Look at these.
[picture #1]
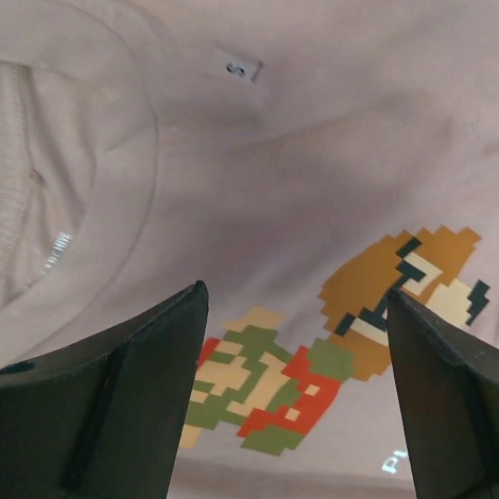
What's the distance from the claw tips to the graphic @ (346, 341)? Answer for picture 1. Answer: Around 96mm.
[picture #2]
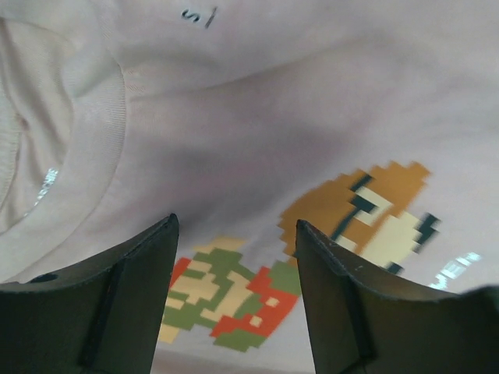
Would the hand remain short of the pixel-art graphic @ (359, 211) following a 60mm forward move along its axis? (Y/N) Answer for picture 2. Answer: N.
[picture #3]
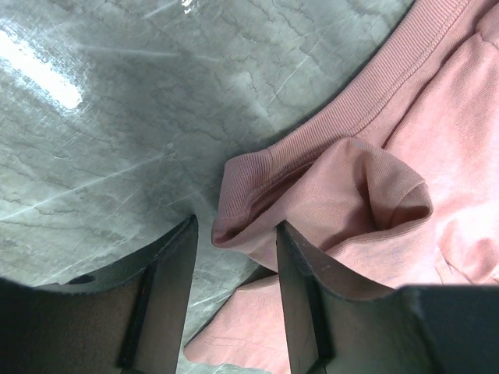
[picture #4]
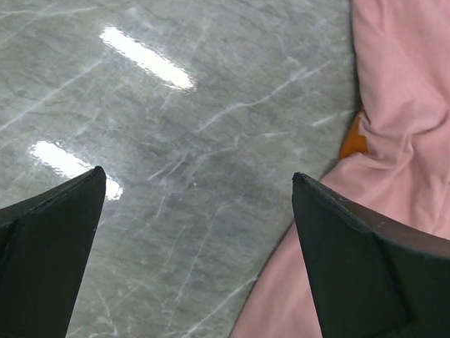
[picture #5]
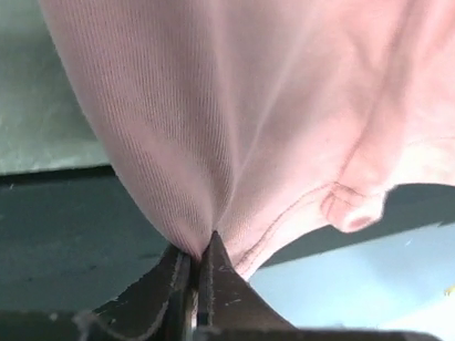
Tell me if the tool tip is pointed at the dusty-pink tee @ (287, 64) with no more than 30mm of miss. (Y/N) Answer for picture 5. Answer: N.
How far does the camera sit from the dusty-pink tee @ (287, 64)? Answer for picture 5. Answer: Around 152mm.
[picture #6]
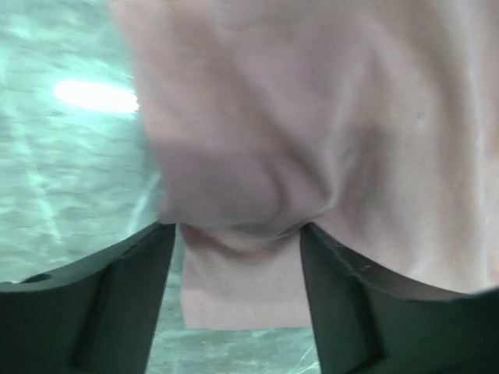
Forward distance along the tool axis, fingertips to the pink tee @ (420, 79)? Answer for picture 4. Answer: Around 137mm.
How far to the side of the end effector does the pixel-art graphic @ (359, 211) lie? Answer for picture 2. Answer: Right: 73mm.
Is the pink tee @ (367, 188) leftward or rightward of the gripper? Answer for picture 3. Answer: Right.
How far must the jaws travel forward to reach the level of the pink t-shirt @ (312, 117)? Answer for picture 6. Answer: Around 14mm.
